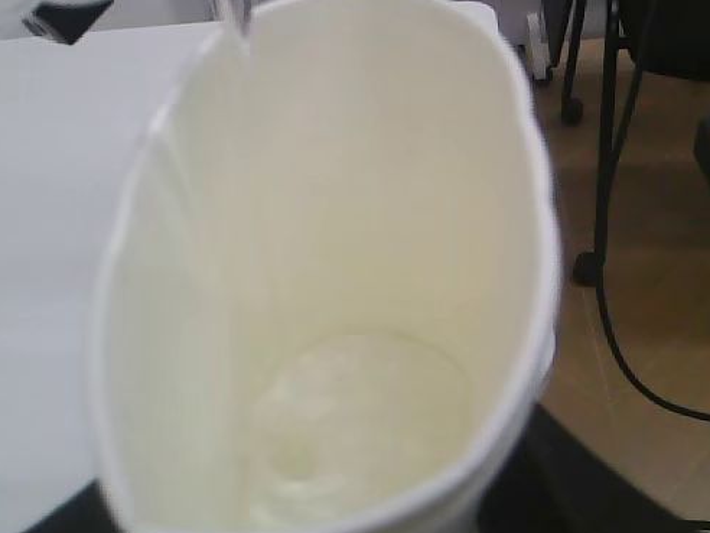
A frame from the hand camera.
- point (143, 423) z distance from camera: 0.09m.
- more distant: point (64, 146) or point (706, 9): Point (706, 9).
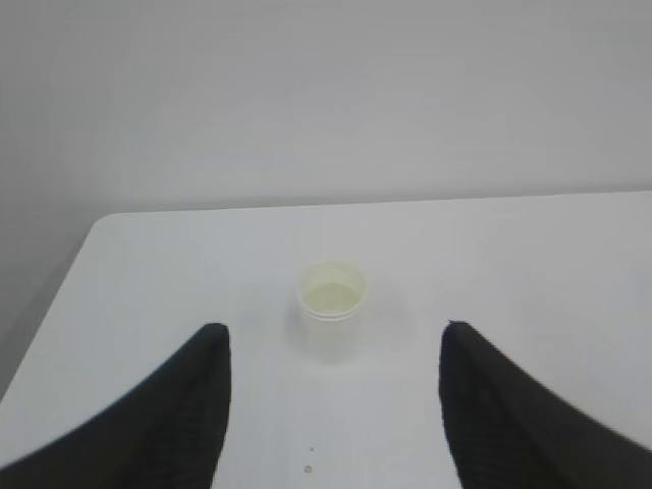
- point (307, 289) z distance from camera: 0.49m.
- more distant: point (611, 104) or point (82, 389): Point (611, 104).
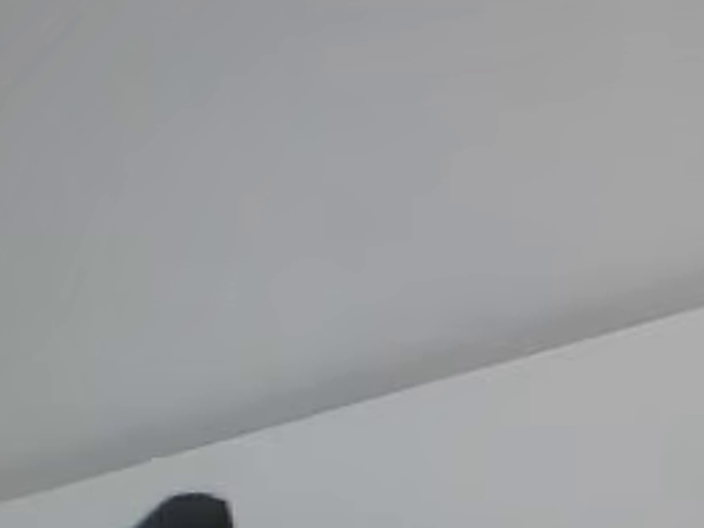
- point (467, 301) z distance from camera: 0.57m.
